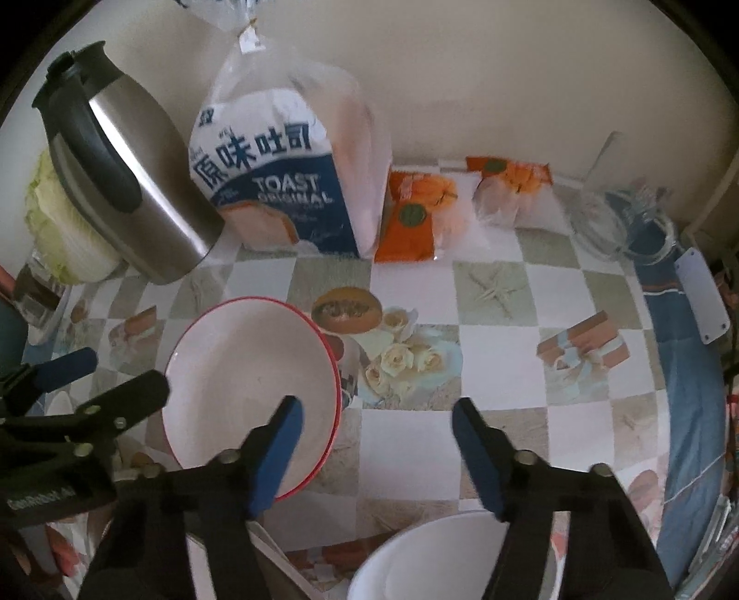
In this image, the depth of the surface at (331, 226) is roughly nineteen centimetres.
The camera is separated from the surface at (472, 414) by ten centimetres.
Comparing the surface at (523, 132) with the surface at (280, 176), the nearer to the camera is the surface at (280, 176).
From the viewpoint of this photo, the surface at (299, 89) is eleven centimetres away.
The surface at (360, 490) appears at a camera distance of sixteen centimetres.
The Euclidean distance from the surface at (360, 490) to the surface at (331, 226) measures eighteen centimetres.
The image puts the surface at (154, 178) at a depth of sixteen centimetres.
